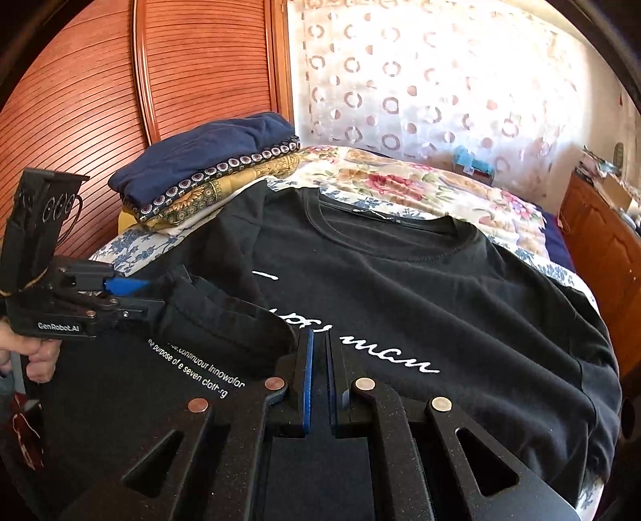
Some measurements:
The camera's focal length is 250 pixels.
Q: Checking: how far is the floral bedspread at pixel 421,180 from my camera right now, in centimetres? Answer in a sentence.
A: From where the picture was taken, the floral bedspread at pixel 421,180 is about 104.4 centimetres away.
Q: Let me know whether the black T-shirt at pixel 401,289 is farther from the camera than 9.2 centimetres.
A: yes
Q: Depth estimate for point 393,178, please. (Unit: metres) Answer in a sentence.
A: The estimated depth of point 393,178 from the camera is 1.066 metres.
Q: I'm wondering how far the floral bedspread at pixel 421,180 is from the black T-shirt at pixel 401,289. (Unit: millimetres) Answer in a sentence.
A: A string stretched from the black T-shirt at pixel 401,289 to the floral bedspread at pixel 421,180 would measure 1047 millimetres.
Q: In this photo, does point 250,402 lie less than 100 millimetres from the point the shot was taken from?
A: yes
